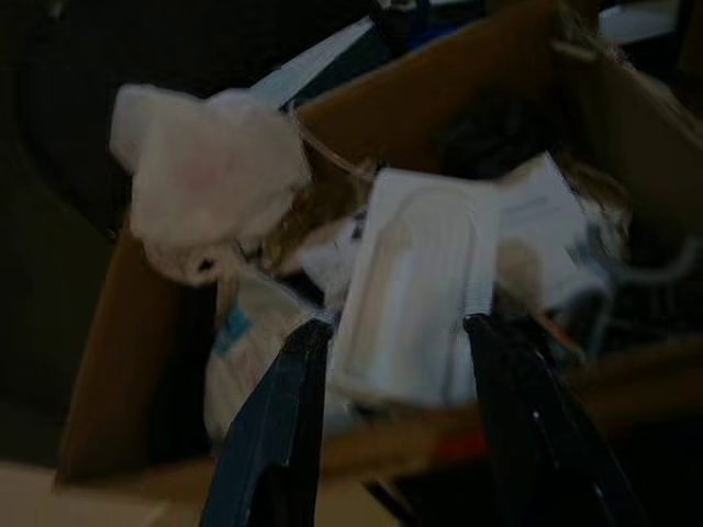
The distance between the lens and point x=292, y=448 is 6.9 centimeters.
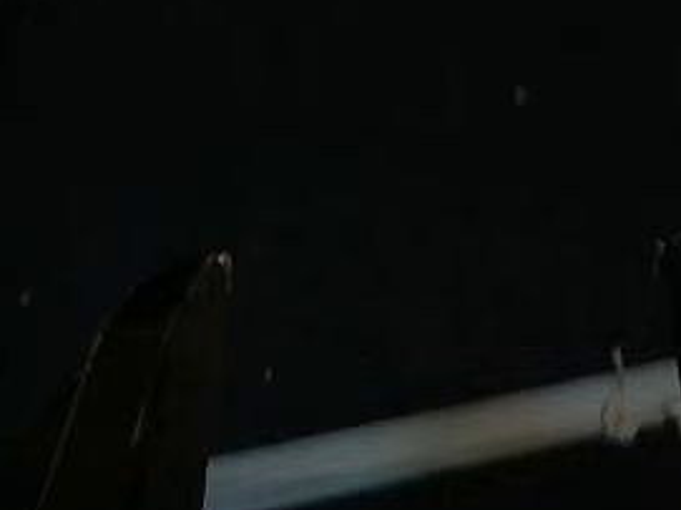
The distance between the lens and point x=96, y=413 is 8.0 centimeters.
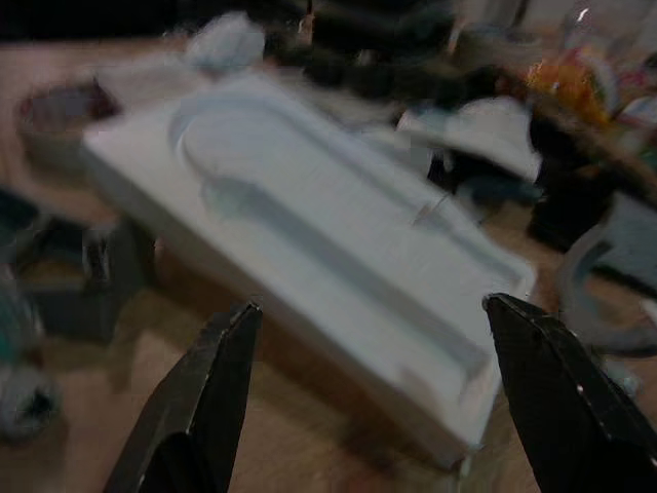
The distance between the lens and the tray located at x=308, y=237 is 18.4 centimeters.
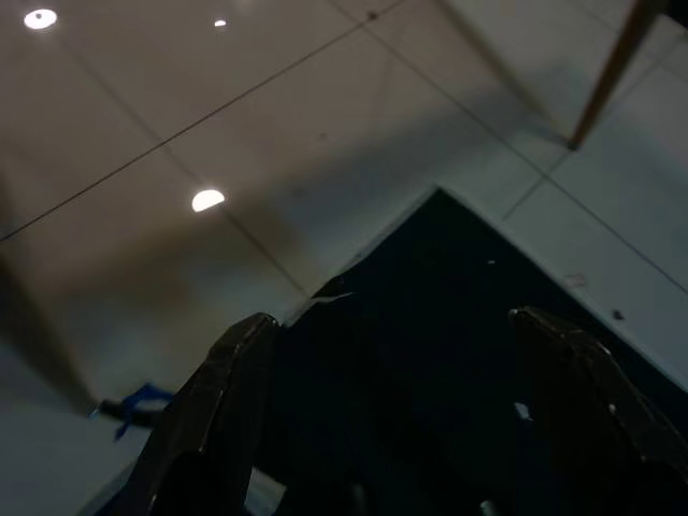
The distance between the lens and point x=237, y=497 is 7.8 centimeters.
